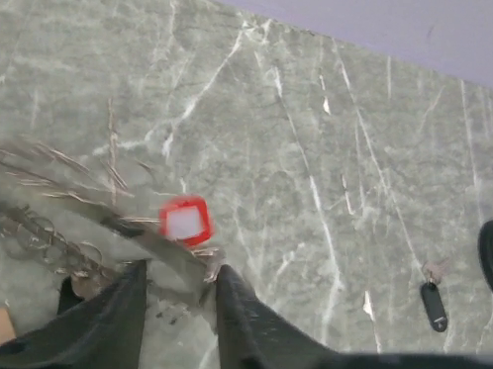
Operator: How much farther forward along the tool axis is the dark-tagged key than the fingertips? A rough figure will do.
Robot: 13cm
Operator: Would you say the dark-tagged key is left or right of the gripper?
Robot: right
